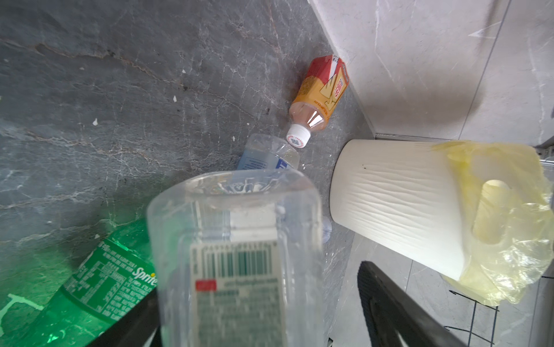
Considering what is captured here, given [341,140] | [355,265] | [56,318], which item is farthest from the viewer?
[355,265]

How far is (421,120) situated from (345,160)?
11.85 inches

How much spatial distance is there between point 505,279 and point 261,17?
467mm

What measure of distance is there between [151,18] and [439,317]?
2.923 ft

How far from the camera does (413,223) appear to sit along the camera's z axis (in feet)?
1.152

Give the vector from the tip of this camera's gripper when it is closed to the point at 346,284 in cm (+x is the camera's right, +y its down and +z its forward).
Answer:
(26.7, 37.8, 64.3)

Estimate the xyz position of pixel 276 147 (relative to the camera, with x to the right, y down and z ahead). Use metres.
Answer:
(-0.001, -0.016, 0.206)

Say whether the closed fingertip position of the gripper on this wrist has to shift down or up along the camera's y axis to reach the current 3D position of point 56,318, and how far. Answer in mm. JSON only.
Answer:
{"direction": "down", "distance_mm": 30}

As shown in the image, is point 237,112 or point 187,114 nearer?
point 187,114

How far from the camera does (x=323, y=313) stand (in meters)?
0.585

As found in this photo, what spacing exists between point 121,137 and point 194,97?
68mm

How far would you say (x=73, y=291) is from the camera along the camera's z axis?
11.2 cm

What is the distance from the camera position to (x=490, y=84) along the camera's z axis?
1.224 feet

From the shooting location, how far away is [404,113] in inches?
21.78

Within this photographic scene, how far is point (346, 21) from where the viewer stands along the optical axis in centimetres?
33.6

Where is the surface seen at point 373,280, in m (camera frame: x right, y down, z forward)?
(0.040, 0.045, 0.080)

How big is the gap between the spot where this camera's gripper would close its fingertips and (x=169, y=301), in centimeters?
5.0

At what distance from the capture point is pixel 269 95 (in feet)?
0.843

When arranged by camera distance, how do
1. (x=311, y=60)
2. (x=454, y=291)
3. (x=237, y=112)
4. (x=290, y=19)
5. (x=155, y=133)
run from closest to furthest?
(x=155, y=133) < (x=237, y=112) < (x=290, y=19) < (x=311, y=60) < (x=454, y=291)

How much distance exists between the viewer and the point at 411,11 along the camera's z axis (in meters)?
0.292

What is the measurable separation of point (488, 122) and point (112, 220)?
74.4 cm

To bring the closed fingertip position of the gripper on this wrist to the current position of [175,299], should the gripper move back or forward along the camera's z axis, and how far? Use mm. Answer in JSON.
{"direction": "back", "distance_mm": 37}

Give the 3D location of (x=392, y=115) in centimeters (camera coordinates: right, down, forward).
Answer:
(34.6, -13.7, 58.0)

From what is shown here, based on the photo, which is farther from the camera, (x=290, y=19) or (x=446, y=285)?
(x=446, y=285)

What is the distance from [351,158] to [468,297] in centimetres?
53.0

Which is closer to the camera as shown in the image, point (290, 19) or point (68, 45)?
point (68, 45)

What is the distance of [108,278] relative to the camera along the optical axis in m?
0.117
